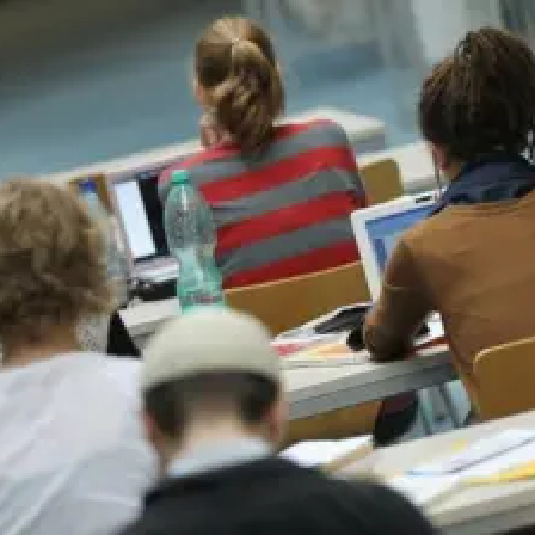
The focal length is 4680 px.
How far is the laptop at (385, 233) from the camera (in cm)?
1029.0
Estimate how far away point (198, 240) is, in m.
11.775
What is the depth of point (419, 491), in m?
7.602
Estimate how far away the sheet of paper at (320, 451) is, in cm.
824.8
